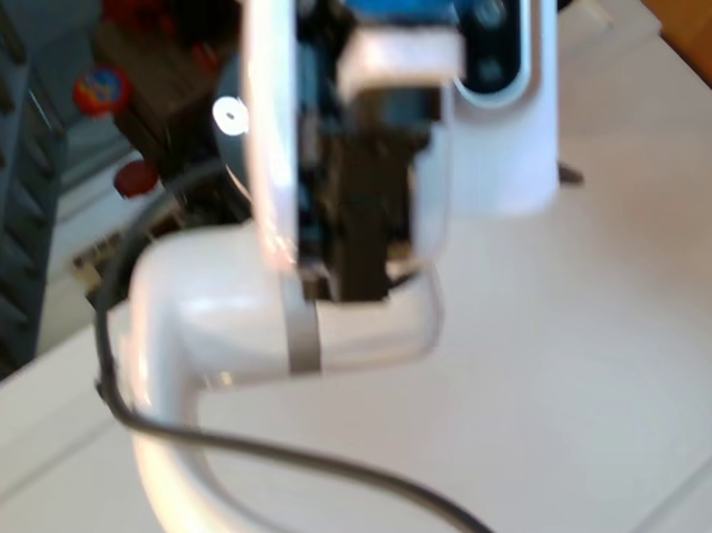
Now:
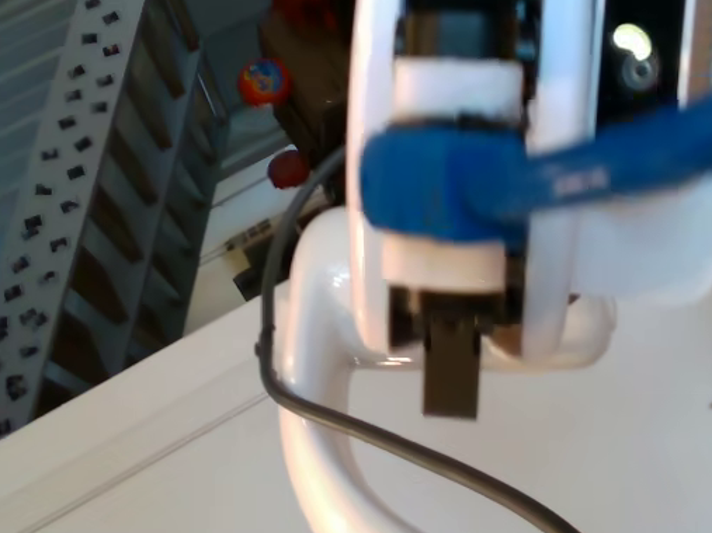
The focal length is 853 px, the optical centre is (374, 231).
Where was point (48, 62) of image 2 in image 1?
out of view
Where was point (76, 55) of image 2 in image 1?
out of view
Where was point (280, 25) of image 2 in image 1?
[113, 33]
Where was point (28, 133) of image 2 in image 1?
out of view
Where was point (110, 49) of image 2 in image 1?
out of view
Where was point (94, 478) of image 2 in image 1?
out of view
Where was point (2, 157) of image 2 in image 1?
out of view
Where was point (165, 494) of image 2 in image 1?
[37, 525]
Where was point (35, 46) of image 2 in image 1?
out of view
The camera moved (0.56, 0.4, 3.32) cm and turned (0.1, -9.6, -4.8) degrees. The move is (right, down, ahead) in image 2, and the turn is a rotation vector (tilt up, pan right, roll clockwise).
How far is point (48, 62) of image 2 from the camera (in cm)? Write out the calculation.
In image 1: out of view, so can't triangulate
Depth ≈ 308.3 cm
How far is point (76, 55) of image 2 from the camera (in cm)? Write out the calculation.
In image 1: out of view, so can't triangulate
Depth ≈ 305.1 cm
